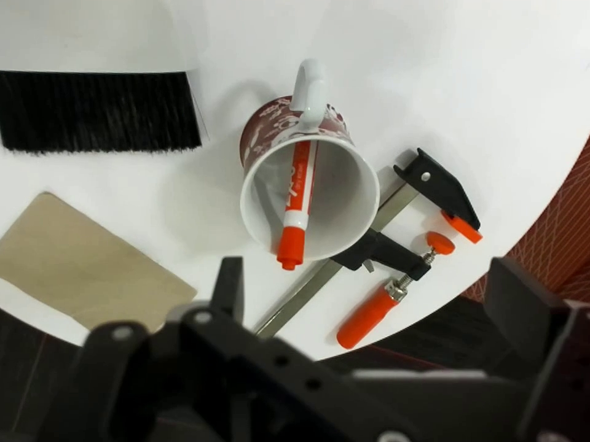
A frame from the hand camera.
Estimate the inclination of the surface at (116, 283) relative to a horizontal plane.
1°

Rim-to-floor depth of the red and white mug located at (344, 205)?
91 mm

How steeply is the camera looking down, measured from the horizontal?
57°

